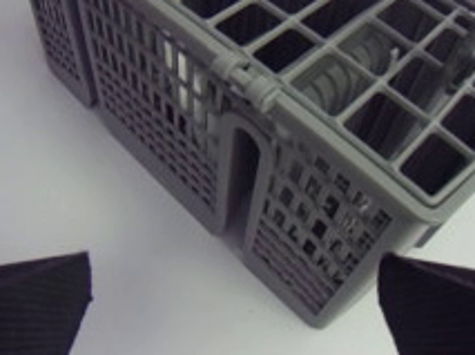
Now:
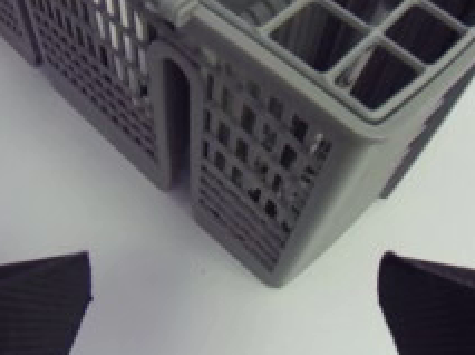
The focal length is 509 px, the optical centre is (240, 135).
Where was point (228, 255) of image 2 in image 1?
[274, 296]
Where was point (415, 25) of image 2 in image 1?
[465, 112]
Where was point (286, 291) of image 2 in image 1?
[327, 331]
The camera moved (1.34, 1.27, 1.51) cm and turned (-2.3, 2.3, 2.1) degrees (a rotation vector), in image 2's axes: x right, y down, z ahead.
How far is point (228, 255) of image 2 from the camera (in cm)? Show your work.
Same point in image 1: (274, 296)
Lens distortion: too large to triangulate
Depth by eye ≈ 20.2 cm
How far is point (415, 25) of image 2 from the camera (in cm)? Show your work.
Same point in image 1: (465, 112)
Lens distortion: too large to triangulate
Depth by eye ≈ 11.6 cm
